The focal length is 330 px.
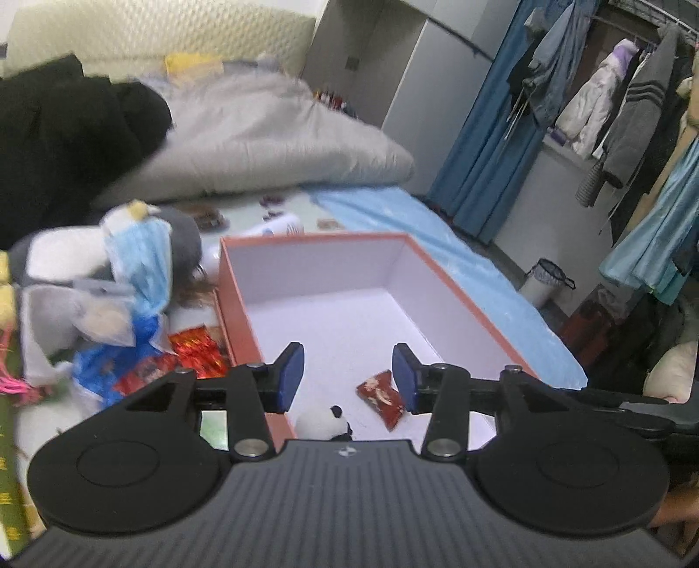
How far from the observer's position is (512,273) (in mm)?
2117

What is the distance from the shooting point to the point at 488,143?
2.021 meters

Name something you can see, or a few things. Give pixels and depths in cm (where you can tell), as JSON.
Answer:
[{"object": "bulky grey folded quilt", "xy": [271, 144], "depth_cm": 66.0}, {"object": "small white bin", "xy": [544, 282], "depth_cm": 178.2}, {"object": "black padded jacket", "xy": [65, 144]}]

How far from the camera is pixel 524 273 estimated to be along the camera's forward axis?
6.956 ft

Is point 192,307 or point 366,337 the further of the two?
point 366,337

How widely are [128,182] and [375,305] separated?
477mm

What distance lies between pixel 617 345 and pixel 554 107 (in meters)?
1.146

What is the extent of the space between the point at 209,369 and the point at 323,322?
19.0 centimetres

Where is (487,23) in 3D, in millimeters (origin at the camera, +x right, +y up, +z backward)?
(904, 1623, -1508)

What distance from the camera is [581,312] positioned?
1.340m

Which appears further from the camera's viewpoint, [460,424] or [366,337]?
[366,337]

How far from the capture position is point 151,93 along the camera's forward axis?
42.7cm

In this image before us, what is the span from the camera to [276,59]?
126.8 cm

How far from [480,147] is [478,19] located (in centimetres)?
94.6

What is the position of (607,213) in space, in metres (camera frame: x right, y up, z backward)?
(1.614, 0.381, -1.541)

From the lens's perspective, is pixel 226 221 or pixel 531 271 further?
pixel 531 271

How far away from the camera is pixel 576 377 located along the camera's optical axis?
1.944 ft

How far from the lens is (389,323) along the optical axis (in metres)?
0.527
